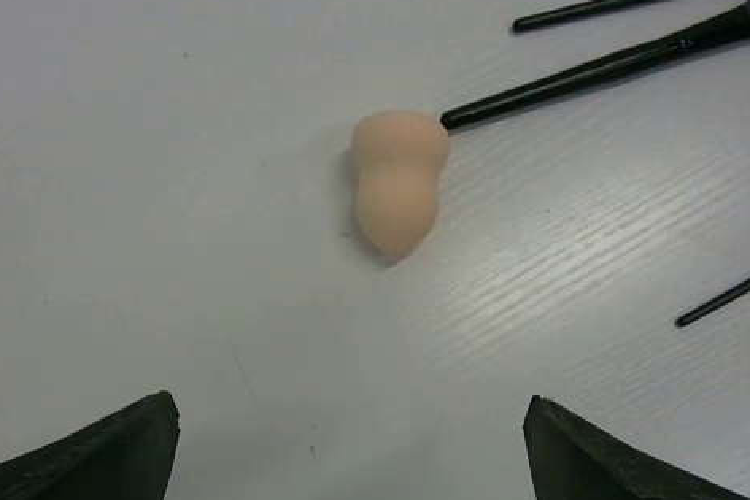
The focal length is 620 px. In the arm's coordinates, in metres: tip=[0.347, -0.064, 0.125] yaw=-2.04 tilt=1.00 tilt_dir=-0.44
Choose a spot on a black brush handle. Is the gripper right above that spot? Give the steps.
Black brush handle: at (733, 26)
Going straight down, the gripper lands at: (376, 410)
Offset right in the image ~ 0.157 m
Offset up in the image ~ 0.162 m
Image right, in the arm's axes = (cos(yaw), sin(yaw)) = (cos(-2.04), sin(-2.04)) = (-0.452, -0.892)
Image up, in the arm's axes = (-sin(yaw), cos(yaw)) = (0.892, -0.452)
Move = offset right * image right + offset up * image up = 0.157 * (-0.452, -0.892) + 0.162 * (0.892, -0.452) = (0.074, -0.213) m
Target = tip + move = (0.347, -0.064) + (0.074, -0.213) = (0.421, -0.277) m
Distance to move = sqrt(0.074**2 + (-0.213)**2) = 0.225 m
Lined up (within 0.02 m)? 0.225 >= 0.02, so no
